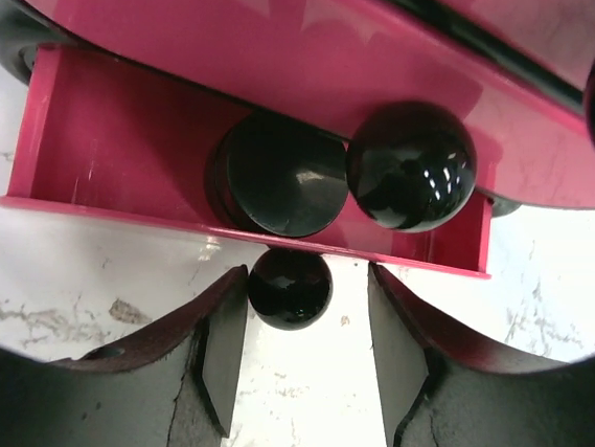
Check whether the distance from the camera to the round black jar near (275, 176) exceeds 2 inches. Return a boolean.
True

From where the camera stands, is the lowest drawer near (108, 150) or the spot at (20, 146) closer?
spot at (20, 146)

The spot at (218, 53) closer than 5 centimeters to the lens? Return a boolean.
False

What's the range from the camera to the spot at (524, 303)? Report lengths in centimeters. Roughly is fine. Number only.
25

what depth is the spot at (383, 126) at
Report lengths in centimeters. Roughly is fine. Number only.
9

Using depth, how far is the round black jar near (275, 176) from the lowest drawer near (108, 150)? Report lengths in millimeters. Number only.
62

